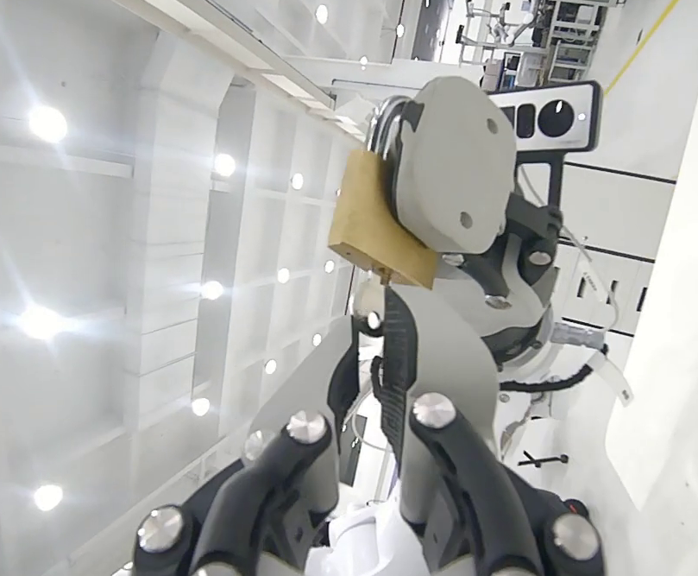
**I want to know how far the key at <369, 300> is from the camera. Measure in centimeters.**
The camera is separated from the key at <369, 300> by 14.4 centimeters.

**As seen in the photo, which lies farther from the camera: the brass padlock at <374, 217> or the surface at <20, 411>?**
Of the brass padlock at <374, 217> and the surface at <20, 411>, the camera is farther from the surface at <20, 411>.

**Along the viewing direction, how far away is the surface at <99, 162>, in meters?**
Measured from the camera, the surface at <99, 162> is 3.252 meters away.

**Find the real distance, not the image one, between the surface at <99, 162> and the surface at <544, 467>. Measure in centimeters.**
Straight-line distance, the surface at <99, 162> to the surface at <544, 467>: 399.6 centimeters.

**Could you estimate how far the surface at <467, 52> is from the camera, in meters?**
The distance between the lens and the surface at <467, 52> is 6.240 meters.

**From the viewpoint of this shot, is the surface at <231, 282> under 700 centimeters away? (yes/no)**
Yes.

